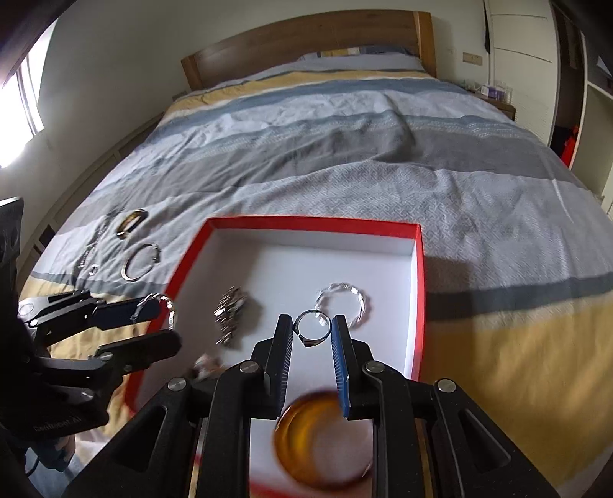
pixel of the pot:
no pot visible
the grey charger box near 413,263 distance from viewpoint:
can't see any grey charger box
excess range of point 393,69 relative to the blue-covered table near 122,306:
not in frame
